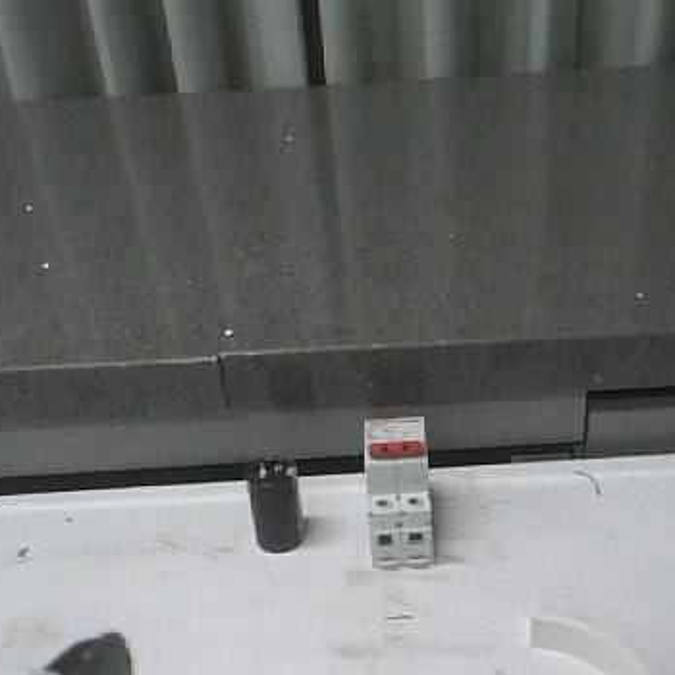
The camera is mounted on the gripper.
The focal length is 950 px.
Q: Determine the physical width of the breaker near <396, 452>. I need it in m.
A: About 0.034 m.
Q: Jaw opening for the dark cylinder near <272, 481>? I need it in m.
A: Maybe 0.028 m.
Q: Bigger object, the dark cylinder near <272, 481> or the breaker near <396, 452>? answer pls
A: my pick is the breaker
